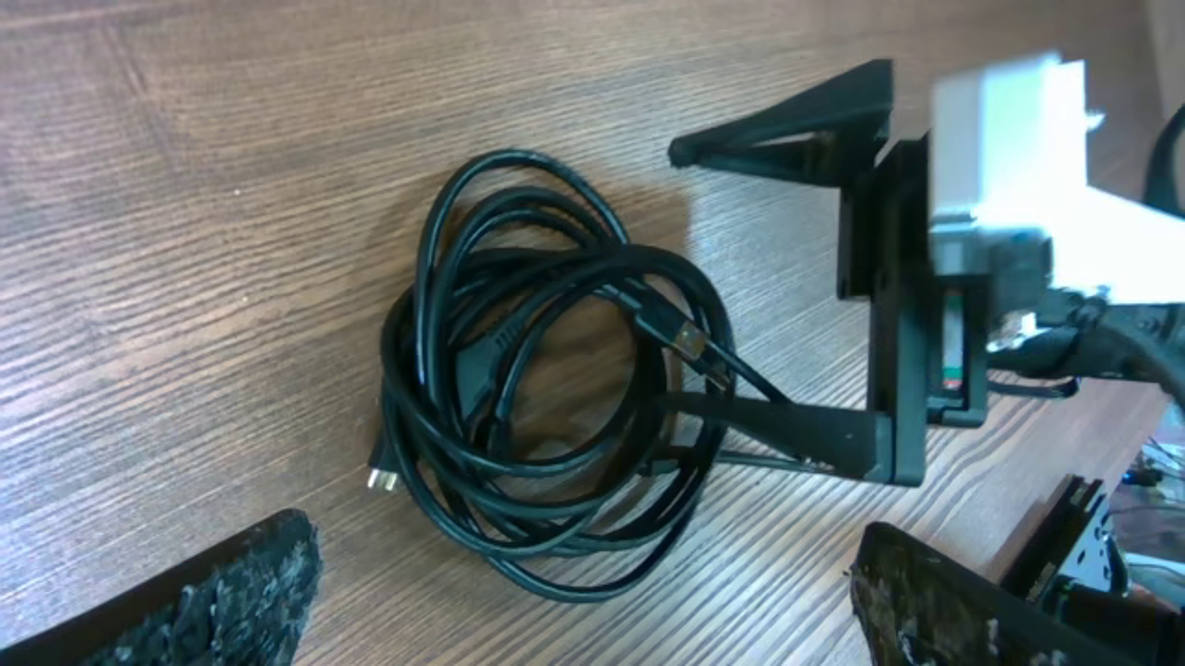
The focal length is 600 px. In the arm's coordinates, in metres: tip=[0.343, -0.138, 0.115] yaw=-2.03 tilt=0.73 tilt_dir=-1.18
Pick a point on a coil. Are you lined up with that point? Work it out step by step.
Coil: at (537, 378)
Spot straight below the gripper: (409, 458)
Error right in the picture ~ 0.053 m
Error up in the picture ~ 0.025 m
Picture right, in the arm's axes = (cos(yaw), sin(yaw)) = (cos(-2.03), sin(-2.03)) = (-0.443, -0.896)
Picture up, in the arm's axes = (-sin(yaw), cos(yaw)) = (0.896, -0.443)
Move = error right * picture right + error up * picture up = 0.053 * (-0.443, -0.896) + 0.025 * (0.896, -0.443) = (-0.001, -0.059) m
Goal = tip + move = (0.343, -0.138) + (-0.001, -0.059) = (0.342, -0.197) m
Distance to move = sqrt((-0.001)**2 + (-0.059)**2) = 0.059 m
Lined up (within 0.02 m)? 0.059 >= 0.02, so no
